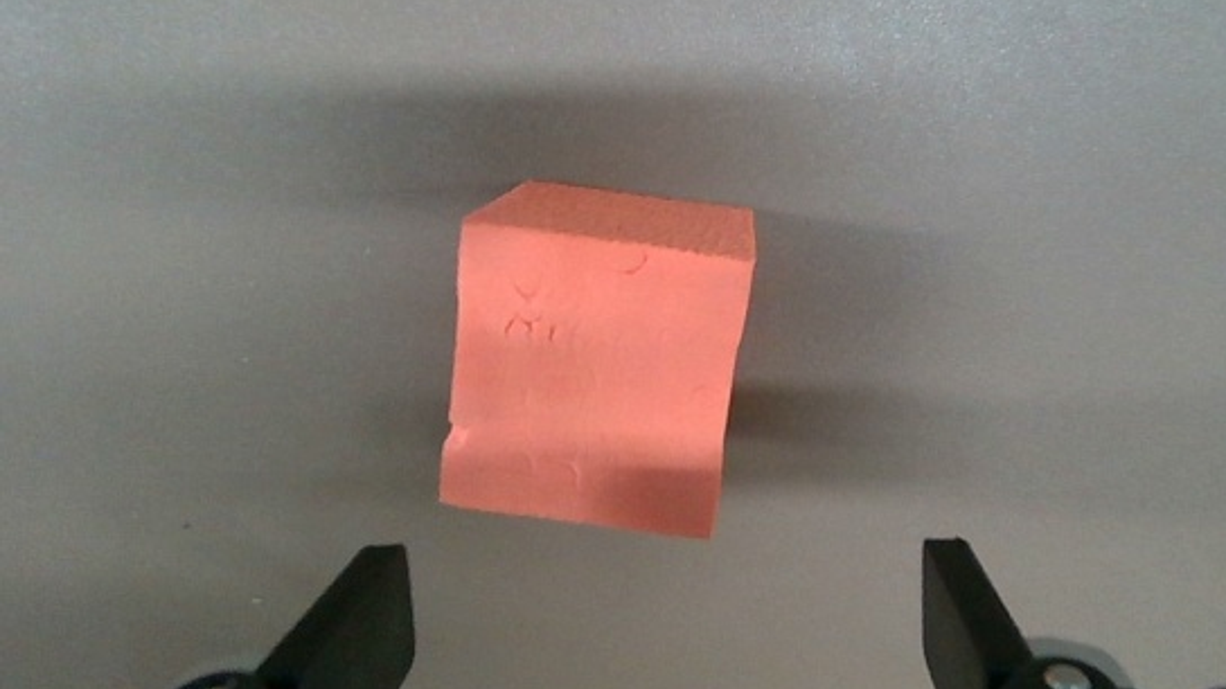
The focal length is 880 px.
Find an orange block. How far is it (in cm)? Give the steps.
Location: (593, 363)
Edge pixels: (455, 338), (732, 375)
Size in the image = sqrt((732 - 455)^2 + (375 - 338)^2) = 279 px
Physical size ≈ 5.8 cm
Distance = focal length * physical size / size in the image = 880 * 5.8 / 279 = 18.3 cm
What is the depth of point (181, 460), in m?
0.24
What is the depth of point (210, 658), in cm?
25.7
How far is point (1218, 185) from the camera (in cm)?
22.1
